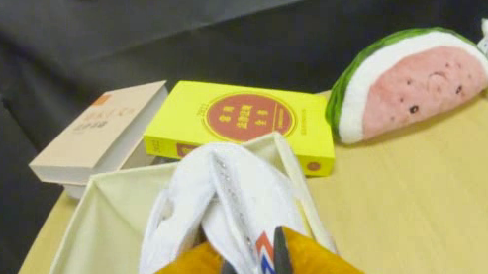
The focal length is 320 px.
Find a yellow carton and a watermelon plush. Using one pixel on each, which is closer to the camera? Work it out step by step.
Yellow carton: at (210, 112), depth ≈ 48.3 cm
Watermelon plush: at (421, 72), depth ≈ 42.3 cm
Compare the depths: 42.3 < 48.3
Answer: watermelon plush
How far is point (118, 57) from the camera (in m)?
0.70
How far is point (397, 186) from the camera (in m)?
0.36
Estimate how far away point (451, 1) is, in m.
0.70
